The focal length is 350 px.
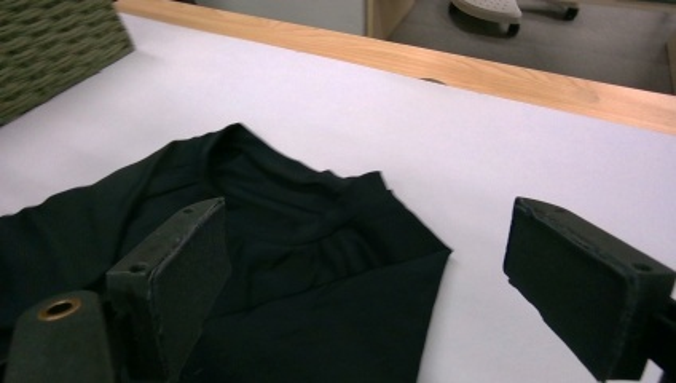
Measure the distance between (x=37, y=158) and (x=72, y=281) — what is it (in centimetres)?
17.4

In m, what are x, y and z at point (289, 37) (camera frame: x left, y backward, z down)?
(0.063, -0.457, -0.203)

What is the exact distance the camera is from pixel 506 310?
0.19 metres

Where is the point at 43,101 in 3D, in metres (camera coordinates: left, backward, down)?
(0.300, -0.352, -0.092)

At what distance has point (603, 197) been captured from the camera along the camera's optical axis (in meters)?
0.24

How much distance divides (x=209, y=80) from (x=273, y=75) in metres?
0.07

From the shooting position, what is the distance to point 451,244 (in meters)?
0.22

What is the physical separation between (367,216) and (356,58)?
26.2 centimetres

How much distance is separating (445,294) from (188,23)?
1.676 feet

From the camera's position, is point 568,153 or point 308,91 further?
point 308,91

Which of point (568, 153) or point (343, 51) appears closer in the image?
point (568, 153)

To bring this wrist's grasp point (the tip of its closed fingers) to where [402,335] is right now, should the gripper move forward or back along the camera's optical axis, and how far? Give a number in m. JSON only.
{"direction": "forward", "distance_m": 0.067}

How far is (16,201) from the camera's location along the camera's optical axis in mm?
268

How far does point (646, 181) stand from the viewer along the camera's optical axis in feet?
0.81

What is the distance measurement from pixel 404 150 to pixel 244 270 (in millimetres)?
153

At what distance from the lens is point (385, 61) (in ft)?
1.33

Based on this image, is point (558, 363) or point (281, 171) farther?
point (281, 171)

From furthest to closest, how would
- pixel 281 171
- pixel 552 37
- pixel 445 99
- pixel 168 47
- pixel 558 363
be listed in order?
pixel 552 37 > pixel 168 47 > pixel 445 99 > pixel 281 171 > pixel 558 363

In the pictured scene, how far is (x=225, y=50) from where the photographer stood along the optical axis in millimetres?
403

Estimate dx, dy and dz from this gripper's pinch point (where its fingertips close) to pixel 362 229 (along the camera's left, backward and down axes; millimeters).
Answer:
(-7, -104, 17)

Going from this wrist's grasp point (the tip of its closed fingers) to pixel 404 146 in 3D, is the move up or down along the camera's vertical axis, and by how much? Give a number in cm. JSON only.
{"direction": "up", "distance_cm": 4.3}

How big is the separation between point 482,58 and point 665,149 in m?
1.37

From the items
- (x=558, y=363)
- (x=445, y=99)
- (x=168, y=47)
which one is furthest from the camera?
(x=168, y=47)

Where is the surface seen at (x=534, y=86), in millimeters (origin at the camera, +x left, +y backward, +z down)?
(-205, -357, -108)

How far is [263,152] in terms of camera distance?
27.9 centimetres

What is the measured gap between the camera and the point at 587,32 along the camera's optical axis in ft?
5.08

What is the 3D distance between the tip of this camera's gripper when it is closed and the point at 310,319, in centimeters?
9.9
